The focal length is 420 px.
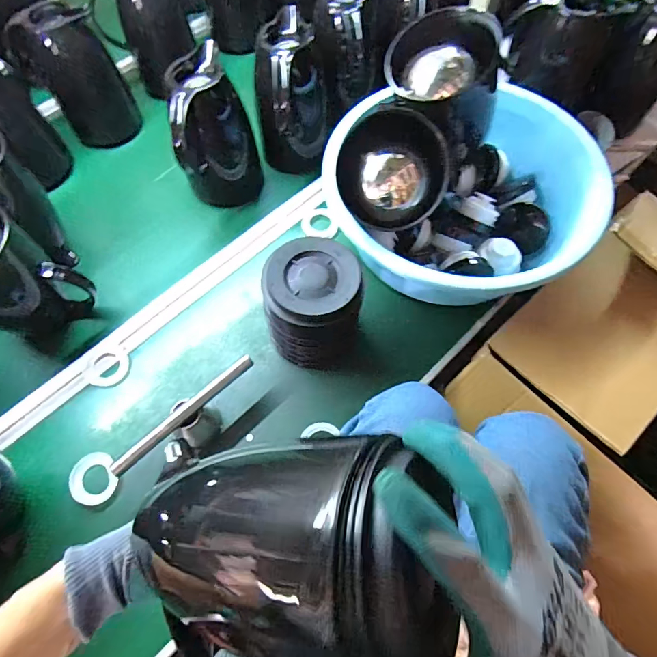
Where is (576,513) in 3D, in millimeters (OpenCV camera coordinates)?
(231, 172, 392)

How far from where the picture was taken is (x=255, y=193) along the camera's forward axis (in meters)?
0.769

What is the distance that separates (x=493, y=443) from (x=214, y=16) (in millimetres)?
973

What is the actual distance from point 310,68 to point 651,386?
0.652 m

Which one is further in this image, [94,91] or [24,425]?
[94,91]

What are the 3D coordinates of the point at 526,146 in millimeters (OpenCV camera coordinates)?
(316, -292, 673)

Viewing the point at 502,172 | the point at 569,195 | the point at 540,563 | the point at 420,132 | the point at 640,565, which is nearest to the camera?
the point at 540,563

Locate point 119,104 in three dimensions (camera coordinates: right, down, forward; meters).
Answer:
(-0.385, -0.412, 0.766)

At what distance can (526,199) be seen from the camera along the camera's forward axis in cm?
65.2

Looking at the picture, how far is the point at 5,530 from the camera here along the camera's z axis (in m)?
0.494

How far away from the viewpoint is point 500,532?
0.203 meters

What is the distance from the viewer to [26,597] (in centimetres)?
27.8

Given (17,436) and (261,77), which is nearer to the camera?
(17,436)

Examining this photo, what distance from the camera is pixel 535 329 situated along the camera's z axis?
1.913 feet

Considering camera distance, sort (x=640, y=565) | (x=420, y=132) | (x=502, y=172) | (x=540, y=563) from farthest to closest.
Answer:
(x=502, y=172) > (x=640, y=565) > (x=420, y=132) > (x=540, y=563)

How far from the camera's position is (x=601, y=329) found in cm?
58.5

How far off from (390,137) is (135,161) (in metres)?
0.546

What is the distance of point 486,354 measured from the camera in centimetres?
55.6

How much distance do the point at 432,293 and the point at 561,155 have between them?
0.960 feet

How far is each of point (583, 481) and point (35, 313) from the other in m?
0.710

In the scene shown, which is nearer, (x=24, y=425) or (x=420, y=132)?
(x=420, y=132)

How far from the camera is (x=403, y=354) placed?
23.82 inches

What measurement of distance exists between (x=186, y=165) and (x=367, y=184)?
276mm
